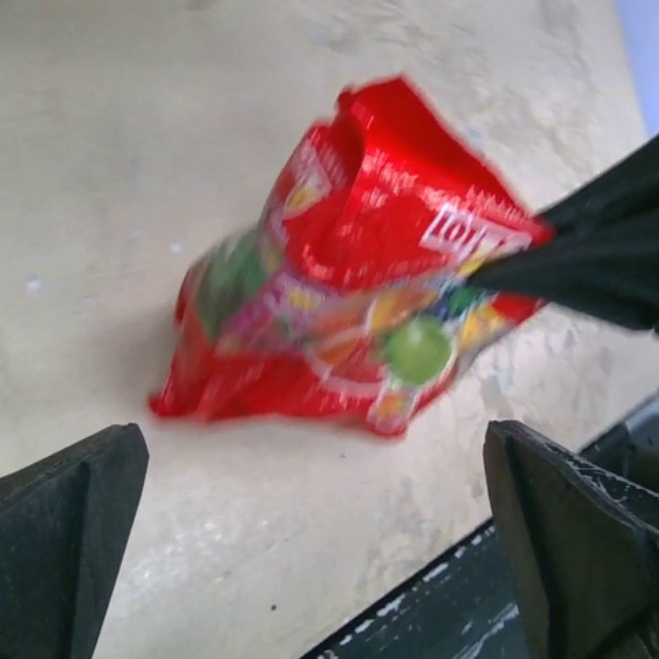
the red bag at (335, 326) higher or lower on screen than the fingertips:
higher
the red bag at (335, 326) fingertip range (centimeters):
8.5
